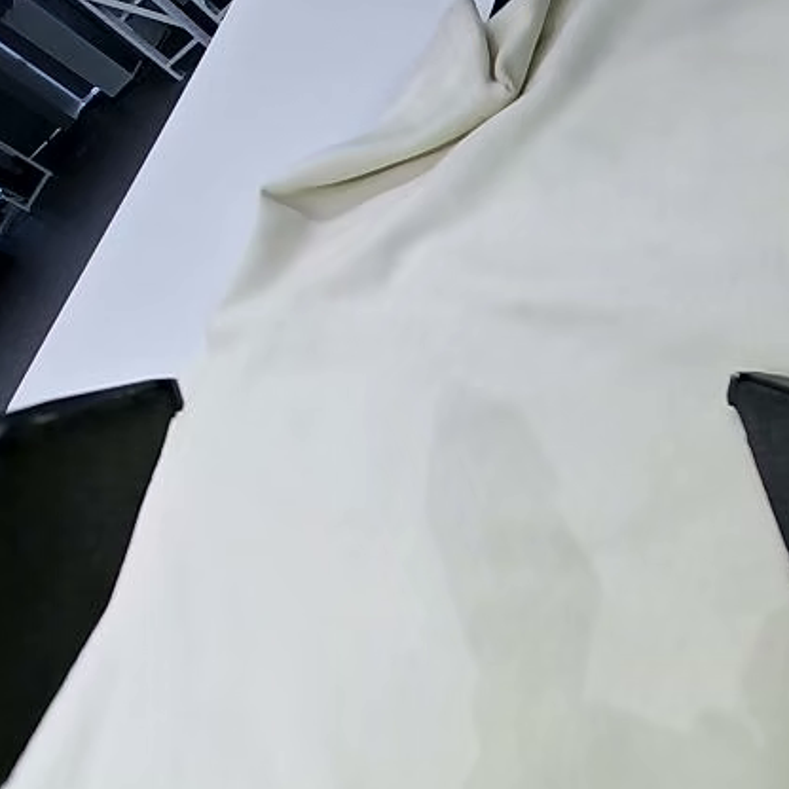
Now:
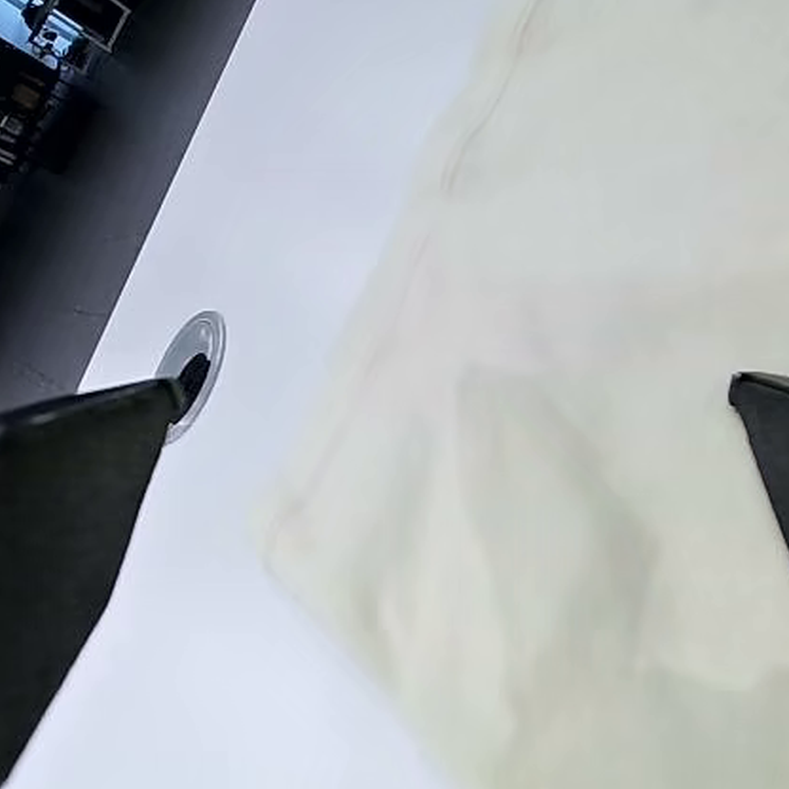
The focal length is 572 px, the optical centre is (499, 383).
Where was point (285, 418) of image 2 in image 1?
hidden
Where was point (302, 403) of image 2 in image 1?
hidden
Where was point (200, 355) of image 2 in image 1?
hidden
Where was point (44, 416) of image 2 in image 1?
on the gripper
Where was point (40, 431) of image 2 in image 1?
on the gripper
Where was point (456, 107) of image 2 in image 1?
[244, 342]
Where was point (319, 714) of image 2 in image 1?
out of view
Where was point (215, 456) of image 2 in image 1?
hidden
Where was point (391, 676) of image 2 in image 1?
out of view
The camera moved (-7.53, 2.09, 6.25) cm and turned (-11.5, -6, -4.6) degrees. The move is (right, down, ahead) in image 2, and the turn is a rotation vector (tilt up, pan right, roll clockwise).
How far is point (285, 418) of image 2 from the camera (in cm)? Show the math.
Match in image 1: hidden, so can't triangulate
Depth by eye ≈ 22.1 cm
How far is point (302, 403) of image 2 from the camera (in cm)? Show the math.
Match in image 1: hidden, so can't triangulate
Depth by eye ≈ 21.6 cm
